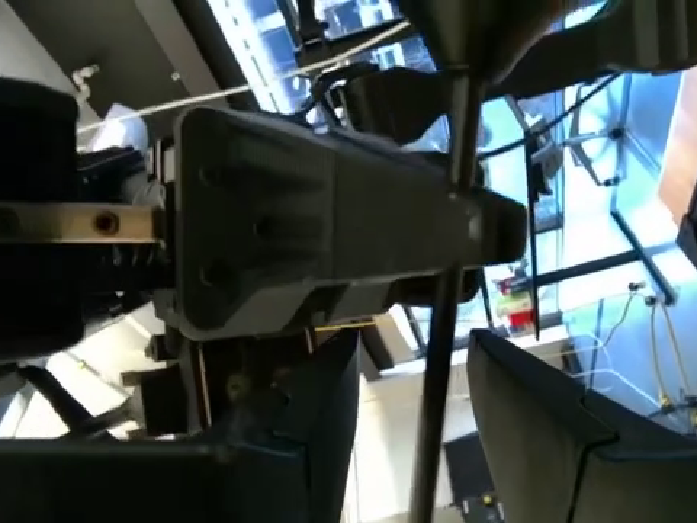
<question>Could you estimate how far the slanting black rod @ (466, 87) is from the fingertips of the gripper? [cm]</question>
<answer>5.7 centimetres</answer>
